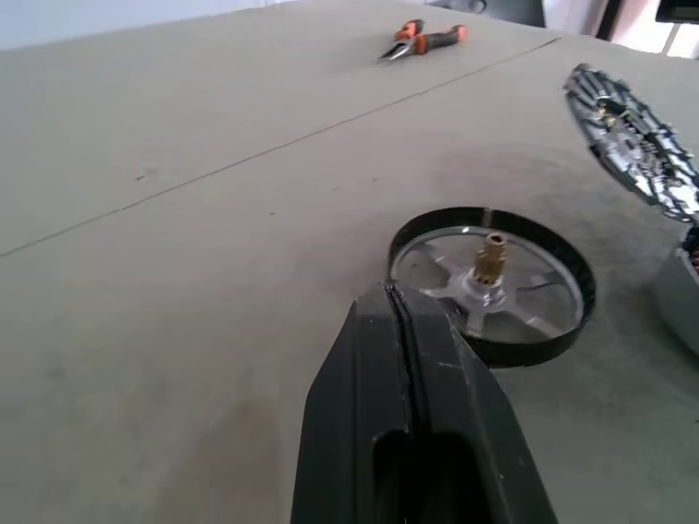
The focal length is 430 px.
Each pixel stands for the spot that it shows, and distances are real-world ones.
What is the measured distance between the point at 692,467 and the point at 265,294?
166mm

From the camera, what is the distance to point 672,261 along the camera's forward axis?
0.176m

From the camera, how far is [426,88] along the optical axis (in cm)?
38.6

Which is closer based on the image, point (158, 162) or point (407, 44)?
point (158, 162)

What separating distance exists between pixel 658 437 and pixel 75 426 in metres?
0.197

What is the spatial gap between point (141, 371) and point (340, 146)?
0.196m

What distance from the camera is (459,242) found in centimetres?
21.2

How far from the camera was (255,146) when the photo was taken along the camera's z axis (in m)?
0.295

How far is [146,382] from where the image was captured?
0.156m

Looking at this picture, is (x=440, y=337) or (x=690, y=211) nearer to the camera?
(x=440, y=337)

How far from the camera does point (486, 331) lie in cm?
17.4

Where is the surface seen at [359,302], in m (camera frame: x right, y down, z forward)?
(0.002, 0.008, 0.082)

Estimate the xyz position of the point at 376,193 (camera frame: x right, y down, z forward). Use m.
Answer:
(0.016, -0.040, 0.254)

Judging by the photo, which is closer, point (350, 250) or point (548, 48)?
point (350, 250)

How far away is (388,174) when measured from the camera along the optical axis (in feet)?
0.889

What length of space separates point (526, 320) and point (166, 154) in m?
0.244

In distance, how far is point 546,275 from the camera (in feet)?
0.643

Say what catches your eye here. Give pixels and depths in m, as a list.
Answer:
- rotor (492, 282): 0.180 m
- lid (634, 130): 0.207 m
